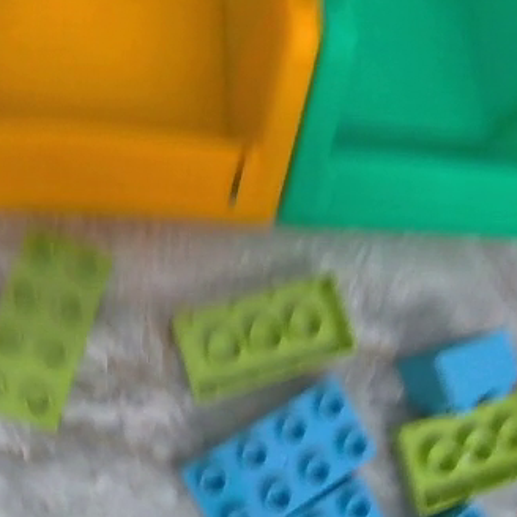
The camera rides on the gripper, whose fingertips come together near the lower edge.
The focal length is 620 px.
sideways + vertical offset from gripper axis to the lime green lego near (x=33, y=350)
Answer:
7.4 cm to the left; 3.9 cm down
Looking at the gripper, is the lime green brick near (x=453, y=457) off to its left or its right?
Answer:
right
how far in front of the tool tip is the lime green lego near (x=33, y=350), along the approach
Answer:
10.8 cm
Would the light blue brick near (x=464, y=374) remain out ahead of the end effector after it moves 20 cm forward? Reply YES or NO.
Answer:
NO
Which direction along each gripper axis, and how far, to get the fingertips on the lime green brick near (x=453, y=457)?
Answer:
7.7 cm to the right; 9.0 cm down; 11.5 cm forward
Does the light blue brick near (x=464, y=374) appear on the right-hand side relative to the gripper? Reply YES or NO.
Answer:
YES
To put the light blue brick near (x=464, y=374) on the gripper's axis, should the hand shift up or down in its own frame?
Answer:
down
